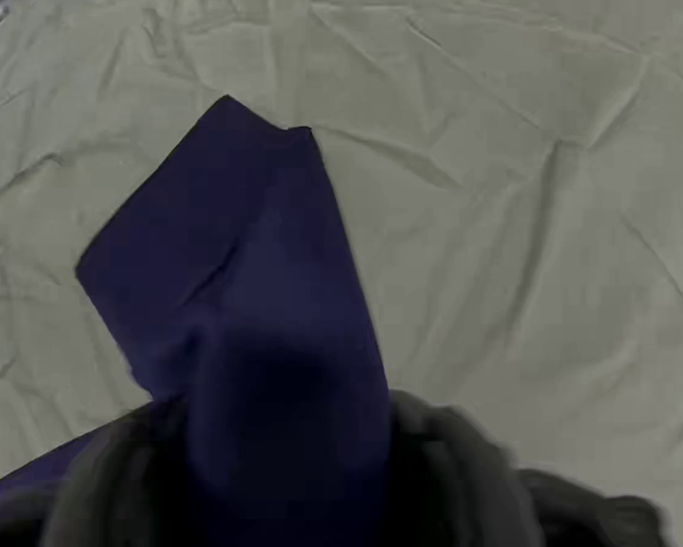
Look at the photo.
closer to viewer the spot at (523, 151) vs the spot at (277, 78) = The spot at (523, 151)
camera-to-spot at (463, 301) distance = 113 millimeters
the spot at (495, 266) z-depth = 115 millimeters
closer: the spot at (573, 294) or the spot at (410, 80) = The spot at (573, 294)
